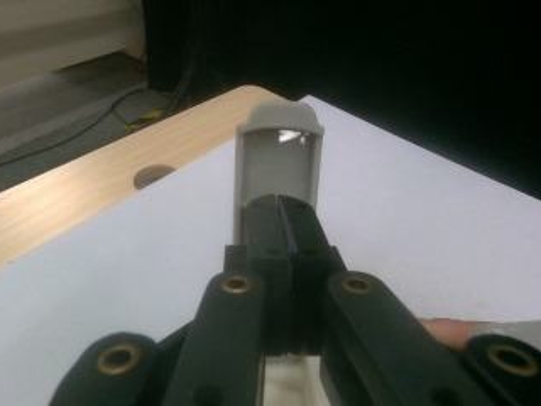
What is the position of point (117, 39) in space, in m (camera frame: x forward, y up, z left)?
(1.545, 0.717, 0.673)

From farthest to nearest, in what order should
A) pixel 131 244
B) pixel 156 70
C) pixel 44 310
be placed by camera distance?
pixel 156 70
pixel 131 244
pixel 44 310

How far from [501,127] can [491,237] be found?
44.5 centimetres

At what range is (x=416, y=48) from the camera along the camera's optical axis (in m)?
0.75

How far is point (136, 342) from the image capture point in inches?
2.32

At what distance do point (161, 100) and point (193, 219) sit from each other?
1592 millimetres

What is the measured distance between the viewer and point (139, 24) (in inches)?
62.90

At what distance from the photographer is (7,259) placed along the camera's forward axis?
280mm

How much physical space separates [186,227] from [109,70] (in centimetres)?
192.6

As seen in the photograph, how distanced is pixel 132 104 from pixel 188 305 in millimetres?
1654

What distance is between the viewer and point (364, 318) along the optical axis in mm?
64

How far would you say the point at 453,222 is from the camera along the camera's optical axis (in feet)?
1.20

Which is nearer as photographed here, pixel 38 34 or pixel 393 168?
pixel 393 168

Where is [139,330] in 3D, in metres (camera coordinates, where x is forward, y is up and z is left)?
(0.235, -0.084, 0.087)

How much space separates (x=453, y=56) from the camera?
0.71 meters

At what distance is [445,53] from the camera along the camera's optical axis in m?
0.72

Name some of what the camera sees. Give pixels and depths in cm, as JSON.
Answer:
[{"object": "wooden strip", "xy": [9, 220], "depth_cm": 30.7}]

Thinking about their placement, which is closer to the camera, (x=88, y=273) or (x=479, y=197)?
(x=88, y=273)
